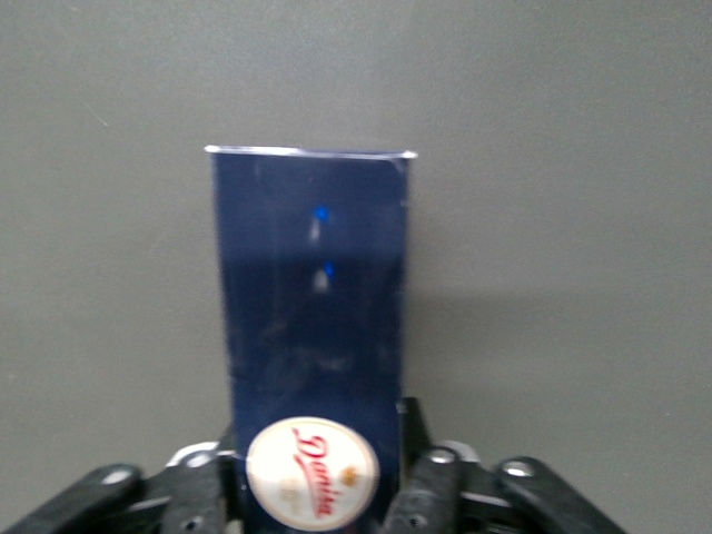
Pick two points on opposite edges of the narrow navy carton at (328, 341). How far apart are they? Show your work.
True span ≈ 4.1 cm
Edges: (227, 339), (400, 344)
Span in the image = sqrt((400 - 227)^2 + (344 - 339)^2) = 173 px
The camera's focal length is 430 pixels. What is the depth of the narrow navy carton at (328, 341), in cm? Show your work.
Distance from the camera = focal length * true span / span in the image = 430 * 4.1 / 173 = 10.2 cm
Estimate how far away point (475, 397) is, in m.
0.236
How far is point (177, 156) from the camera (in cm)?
20.9
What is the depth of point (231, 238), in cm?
9.6
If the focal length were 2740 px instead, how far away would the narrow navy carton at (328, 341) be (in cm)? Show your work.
Distance from the camera = focal length * true span / span in the image = 2740 * 4.1 / 173 = 64.9 cm
